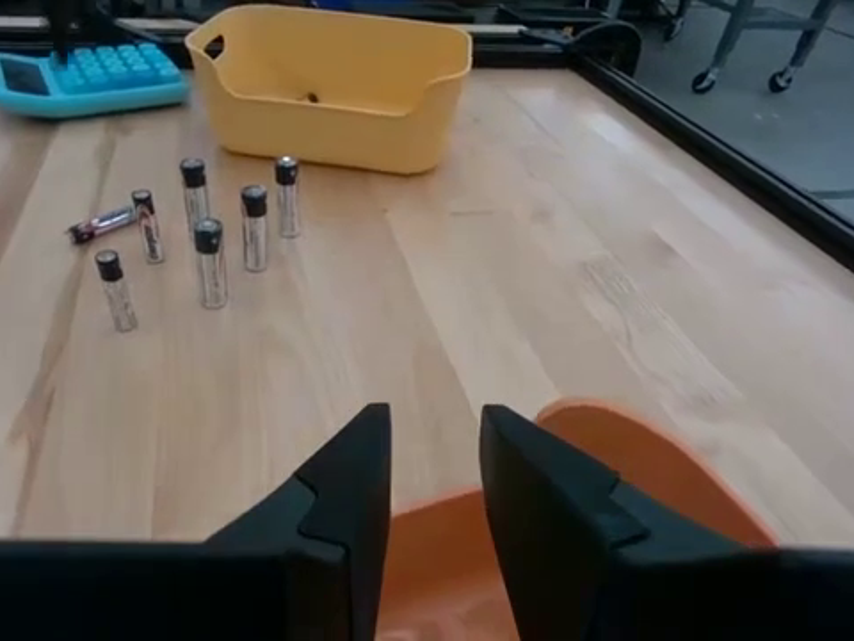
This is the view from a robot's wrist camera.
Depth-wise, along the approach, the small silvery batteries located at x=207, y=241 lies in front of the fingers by 18 centimetres.
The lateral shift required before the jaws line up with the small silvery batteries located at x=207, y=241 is 10 centimetres to the left.
